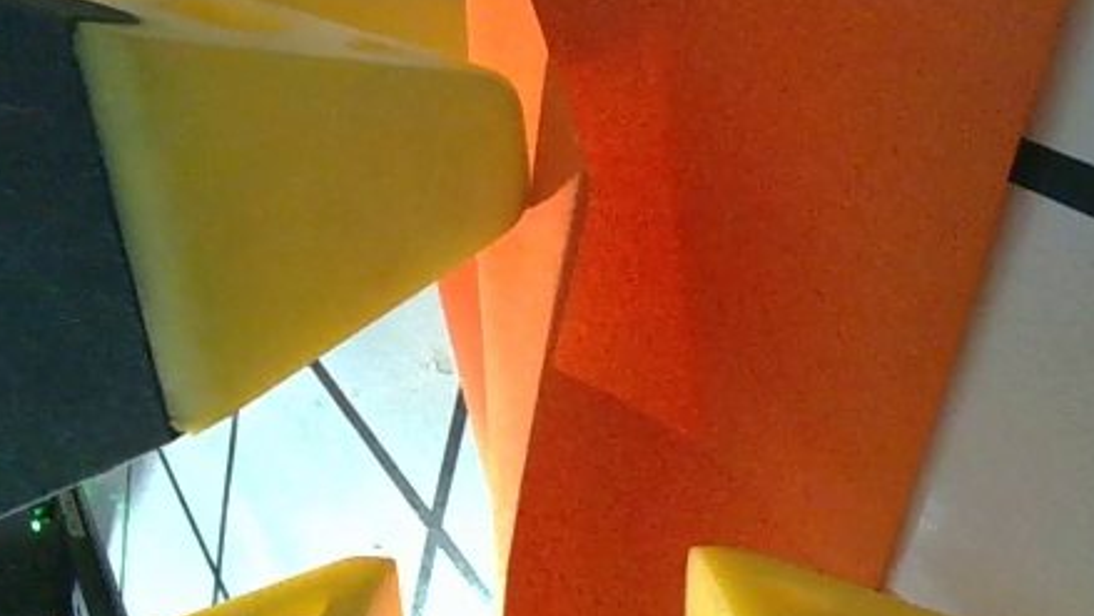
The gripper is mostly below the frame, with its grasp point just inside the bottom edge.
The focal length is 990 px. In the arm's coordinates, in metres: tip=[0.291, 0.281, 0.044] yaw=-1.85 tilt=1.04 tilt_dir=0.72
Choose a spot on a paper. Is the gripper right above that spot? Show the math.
Paper: pixel (818, 6)
Spot straight below the gripper: (769, 543)
Error right in the image ≈ 0.011 m
Error up in the image ≈ 0.057 m
Image right, in the arm's axes = (cos(yaw), sin(yaw)) = (cos(-1.85), sin(-1.85)) = (-0.276, -0.961)
Image up, in the arm's axes = (-sin(yaw), cos(yaw)) = (0.961, -0.276)
Move = error right × image right + error up × image up = 0.011 × (-0.276, -0.961) + 0.057 × (0.961, -0.276) = (0.052, -0.026) m
New position = tip + move = (0.291, 0.281) + (0.052, -0.026) = (0.343, 0.255) m
Length of the move = √(0.052² + (-0.026)²) = 0.058 m
Lined up (within 0.02 m)? 0.058 ≥ 0.02, so no
